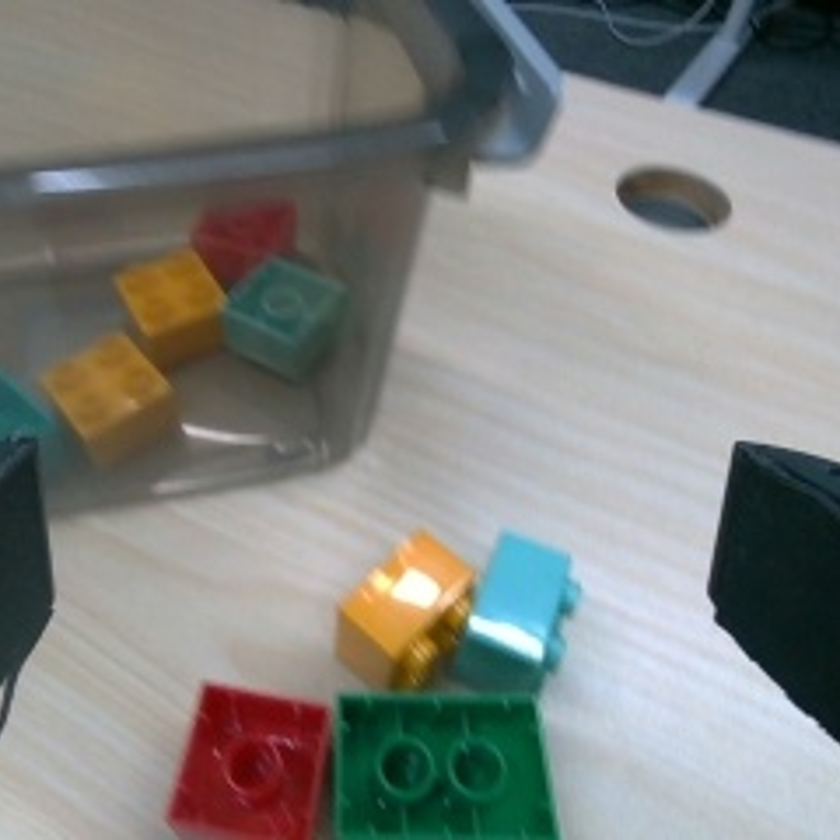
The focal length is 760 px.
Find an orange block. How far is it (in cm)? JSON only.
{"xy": [400, 617], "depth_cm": 18.4}
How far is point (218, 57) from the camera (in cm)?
26.9
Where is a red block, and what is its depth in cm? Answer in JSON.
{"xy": [246, 796], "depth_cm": 16.6}
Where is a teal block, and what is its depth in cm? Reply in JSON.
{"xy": [288, 302], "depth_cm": 17.6}
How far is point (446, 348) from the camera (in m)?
0.283
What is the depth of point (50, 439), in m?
0.201
